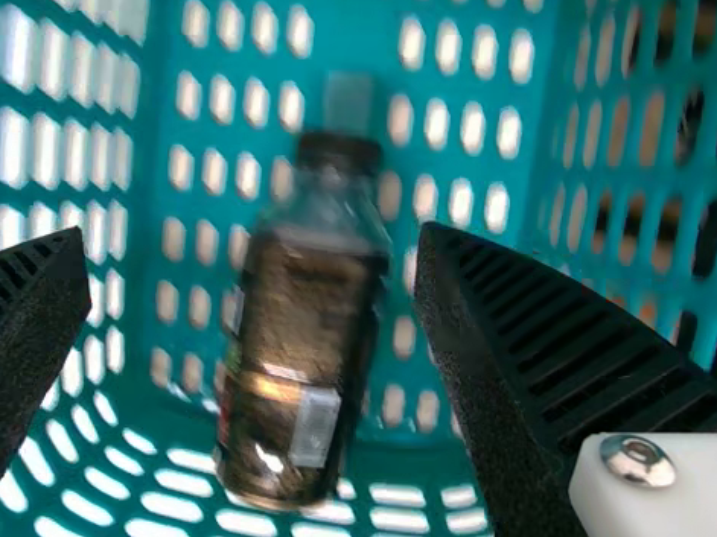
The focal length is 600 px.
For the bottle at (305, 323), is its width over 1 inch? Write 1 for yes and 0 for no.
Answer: 1
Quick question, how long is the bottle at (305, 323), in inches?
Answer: It's about 6 inches long.
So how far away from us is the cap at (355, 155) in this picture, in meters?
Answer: Its depth is about 0.25 meters.
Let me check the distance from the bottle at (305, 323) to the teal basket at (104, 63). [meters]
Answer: Just about 0.14 meters.
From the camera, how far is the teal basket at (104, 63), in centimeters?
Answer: 25 centimeters.
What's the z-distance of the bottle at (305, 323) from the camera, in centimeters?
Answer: The depth is 24 centimeters.
